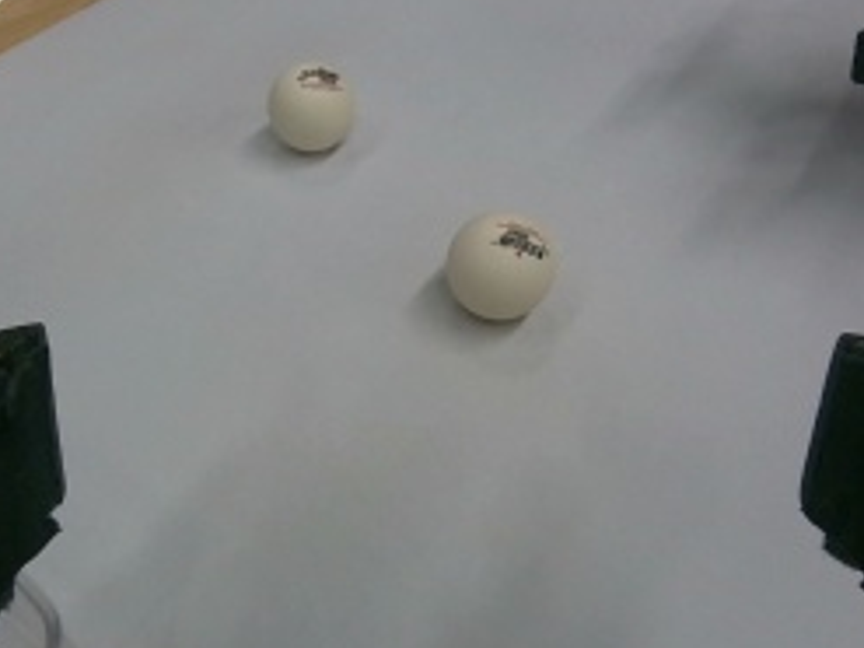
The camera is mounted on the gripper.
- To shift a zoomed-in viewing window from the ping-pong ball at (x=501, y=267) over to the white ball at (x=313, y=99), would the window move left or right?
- Left
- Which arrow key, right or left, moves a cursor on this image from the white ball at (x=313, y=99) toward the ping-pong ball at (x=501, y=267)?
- Right
